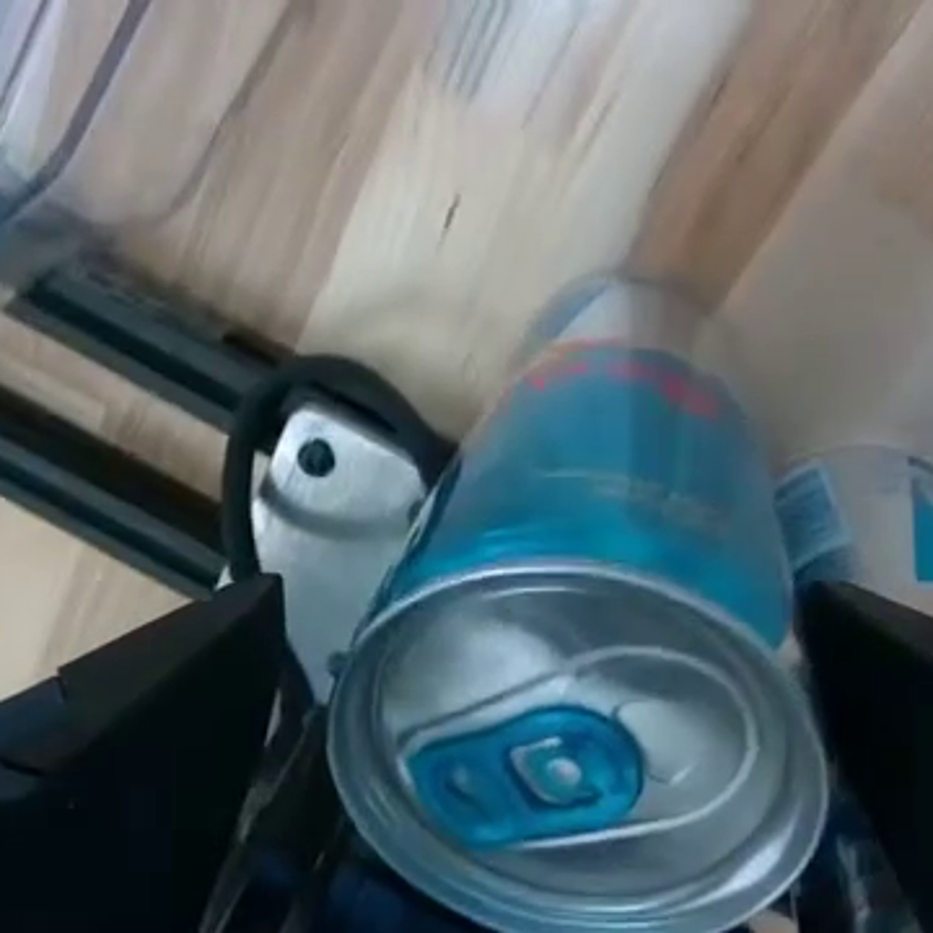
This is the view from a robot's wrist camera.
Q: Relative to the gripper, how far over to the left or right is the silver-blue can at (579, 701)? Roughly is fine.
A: 1 millimetre to the right
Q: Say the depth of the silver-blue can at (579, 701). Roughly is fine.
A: 85 millimetres
